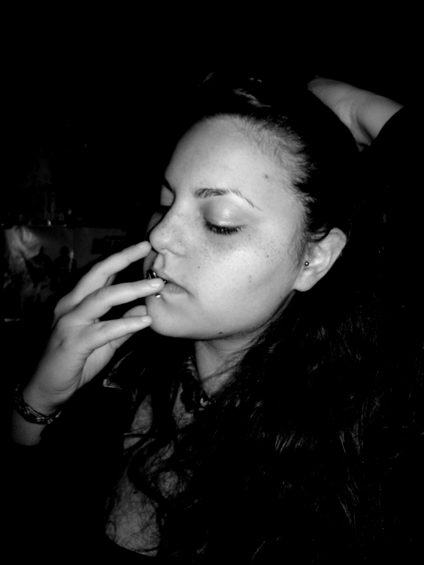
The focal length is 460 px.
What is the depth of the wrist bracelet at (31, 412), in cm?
43.0
